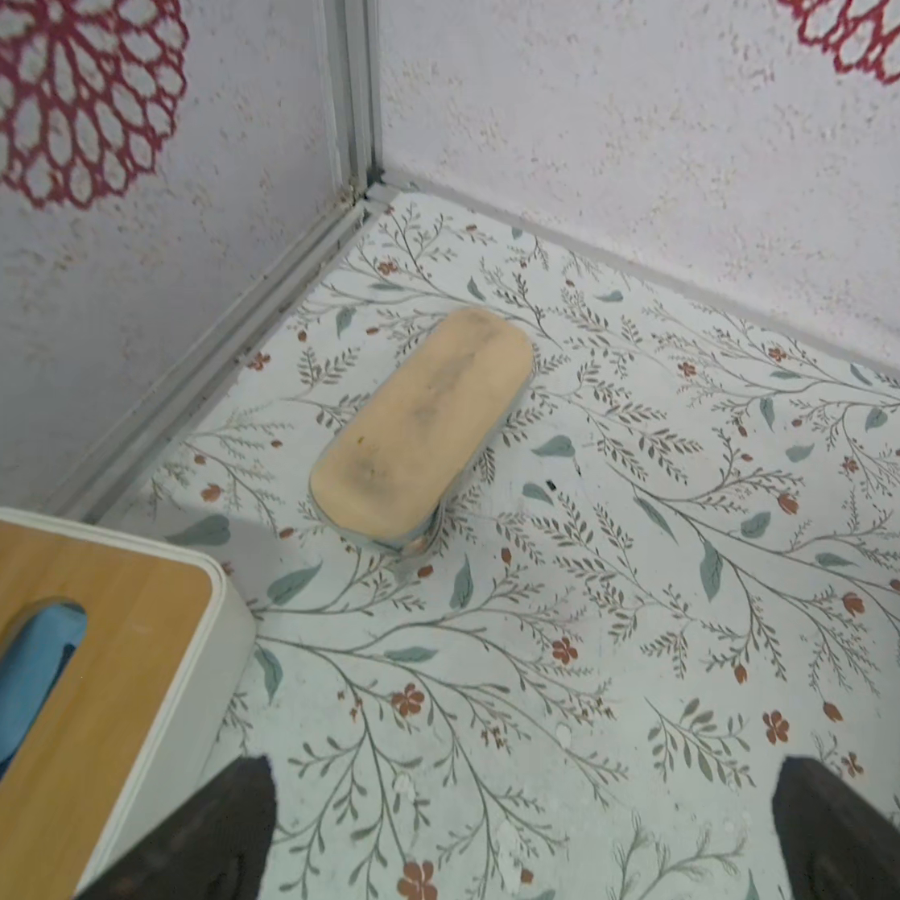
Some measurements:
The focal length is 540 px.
Is the gap between the gripper fingertips and the tan block @ (424, 419) larger than 330 mm, measured in a straight line? Answer yes or no.
no
With respect to the image's vertical axis, is the tissue box @ (6, 670) displaced down or up from the tan block @ (424, 419)?
down
to line up with the tissue box @ (6, 670), should the gripper go left or right?
left
